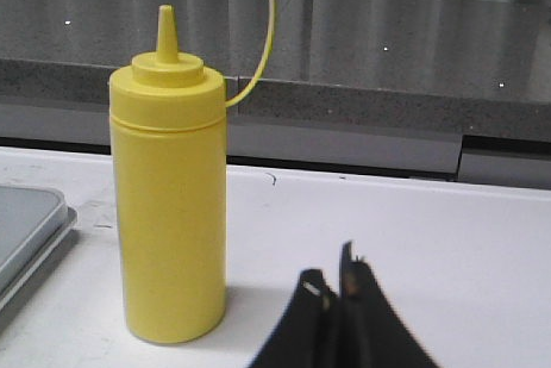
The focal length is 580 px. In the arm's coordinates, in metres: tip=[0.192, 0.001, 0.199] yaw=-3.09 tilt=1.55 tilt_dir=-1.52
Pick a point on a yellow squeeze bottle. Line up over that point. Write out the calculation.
Yellow squeeze bottle: pixel (169, 104)
Where the gripper would land: below the picture
Offset right in the picture ~ -0.084 m
Offset up in the picture ~ 0.191 m
Picture right, in the arm's axes = (cos(yaw), sin(yaw)) = (cos(-3.09), sin(-3.09)) = (-0.999, -0.052)
Picture up, in the arm's axes = (-sin(yaw), cos(yaw)) = (0.052, -0.999)
Move = offset right * picture right + offset up * picture up = -0.084 * (-0.999, -0.052) + 0.191 * (0.052, -0.999) = (0.094, -0.186) m
Goal = tip + move = (0.192, 0.001) + (0.094, -0.186) = (0.286, -0.185) m
Distance to move = sqrt(0.094**2 + (-0.186)**2) = 0.208 m
Lined up before moving (within 0.02 m)? 0.208 >= 0.02, so no
